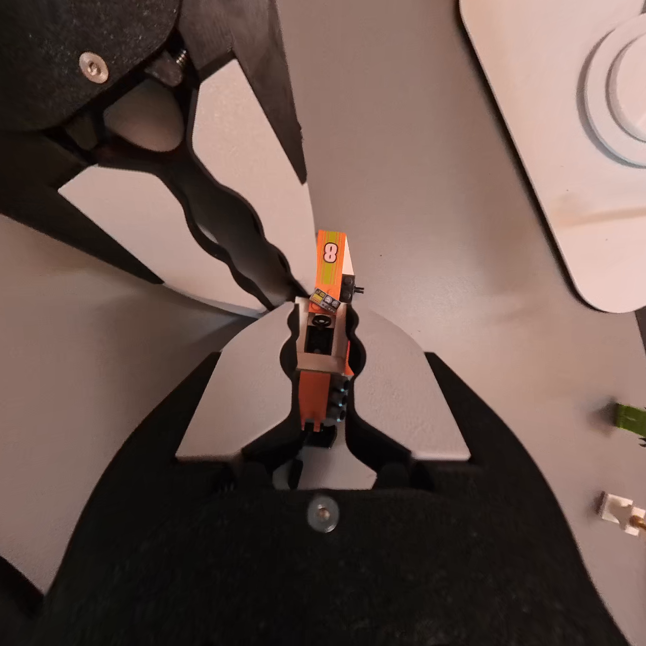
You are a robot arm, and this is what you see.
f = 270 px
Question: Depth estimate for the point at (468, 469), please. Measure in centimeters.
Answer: I'd estimate 6.0 centimeters.

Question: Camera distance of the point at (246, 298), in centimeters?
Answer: It's 12.7 centimeters away.

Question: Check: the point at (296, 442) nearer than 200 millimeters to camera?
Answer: Yes.

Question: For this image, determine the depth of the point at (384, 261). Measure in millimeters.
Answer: I'd estimate 166 millimeters.

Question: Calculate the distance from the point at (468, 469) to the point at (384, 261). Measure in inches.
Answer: Roughly 5.0 inches in a straight line.

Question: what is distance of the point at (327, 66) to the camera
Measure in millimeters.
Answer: The point at (327, 66) sits about 160 millimeters away.

